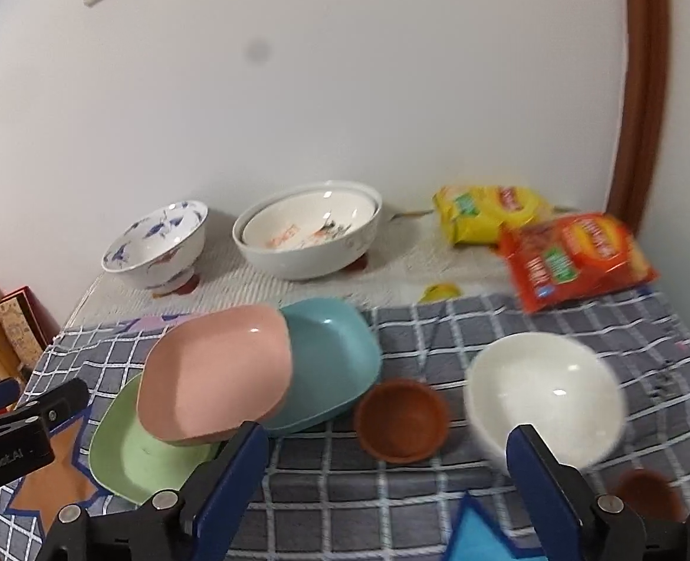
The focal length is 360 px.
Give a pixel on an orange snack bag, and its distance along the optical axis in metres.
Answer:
[577, 258], 0.341 metres

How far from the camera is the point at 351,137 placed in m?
0.51

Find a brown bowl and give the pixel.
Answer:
(403, 417)

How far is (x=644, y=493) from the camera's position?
0.524 ft

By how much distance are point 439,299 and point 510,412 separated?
0.513 ft

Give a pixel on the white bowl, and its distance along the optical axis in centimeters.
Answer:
(545, 396), 24.7 centimeters

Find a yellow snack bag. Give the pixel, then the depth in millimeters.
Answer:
[489, 210], 450 millimeters

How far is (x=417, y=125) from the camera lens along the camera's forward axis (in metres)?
0.50

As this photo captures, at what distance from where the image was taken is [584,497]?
5.9 centimetres

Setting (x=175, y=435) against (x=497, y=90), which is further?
(x=497, y=90)

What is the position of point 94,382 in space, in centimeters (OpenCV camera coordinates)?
(-31.2, 10.9, 35.6)

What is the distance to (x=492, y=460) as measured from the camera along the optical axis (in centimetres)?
20.2

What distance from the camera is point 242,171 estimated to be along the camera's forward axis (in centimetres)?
54.1

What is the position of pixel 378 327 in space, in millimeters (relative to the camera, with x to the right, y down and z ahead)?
(34, 47, 366)

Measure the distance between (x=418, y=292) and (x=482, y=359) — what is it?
0.507ft

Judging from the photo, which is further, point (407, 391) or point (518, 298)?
point (518, 298)

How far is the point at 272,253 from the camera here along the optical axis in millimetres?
395

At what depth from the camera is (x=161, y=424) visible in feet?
0.83

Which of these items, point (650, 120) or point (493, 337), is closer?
point (493, 337)

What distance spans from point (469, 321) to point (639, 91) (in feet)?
1.63

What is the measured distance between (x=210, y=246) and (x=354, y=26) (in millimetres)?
410
